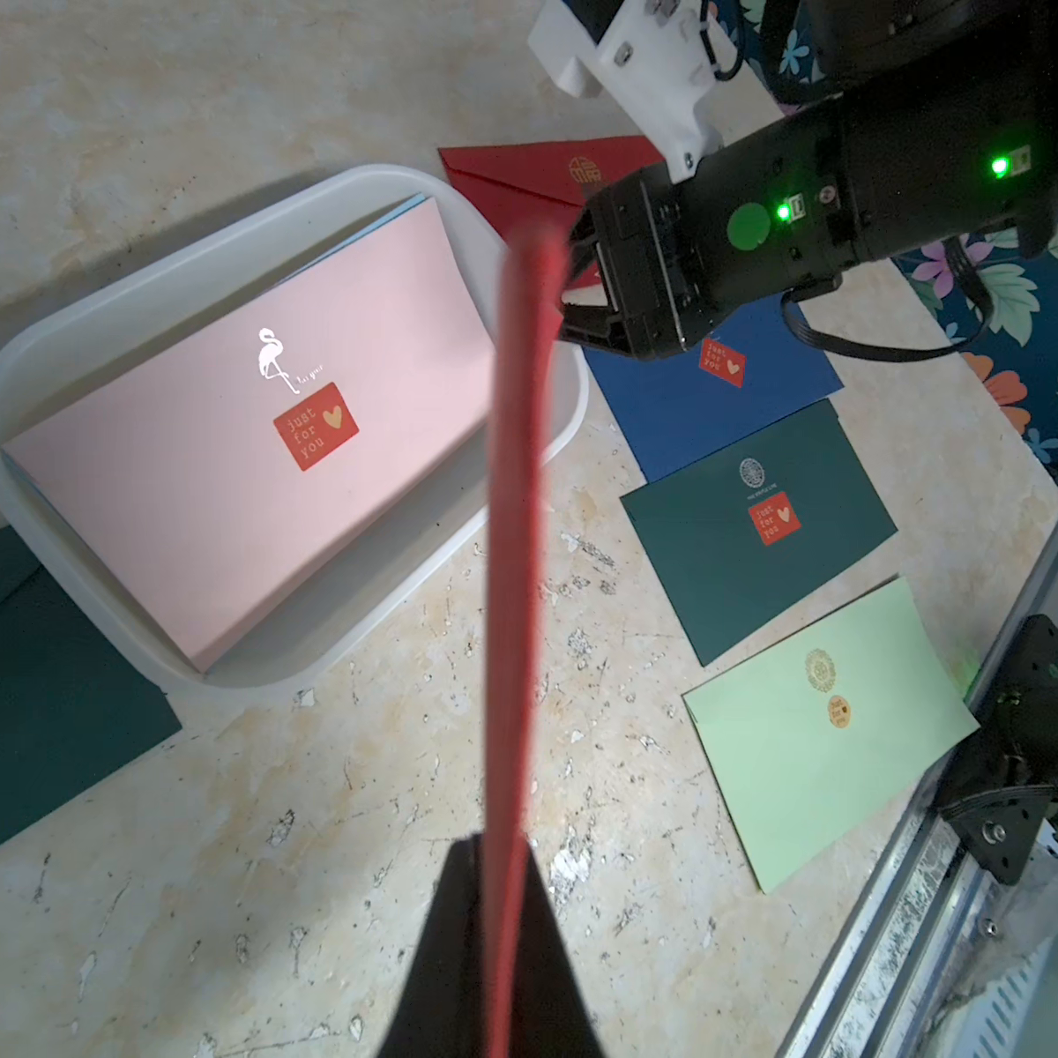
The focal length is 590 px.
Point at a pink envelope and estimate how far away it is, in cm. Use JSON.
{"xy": [218, 468], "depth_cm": 26.2}
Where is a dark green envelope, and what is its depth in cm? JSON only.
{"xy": [734, 578], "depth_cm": 39.0}
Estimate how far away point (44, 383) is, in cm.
23.2
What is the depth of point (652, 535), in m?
0.377
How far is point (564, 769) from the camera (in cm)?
31.5
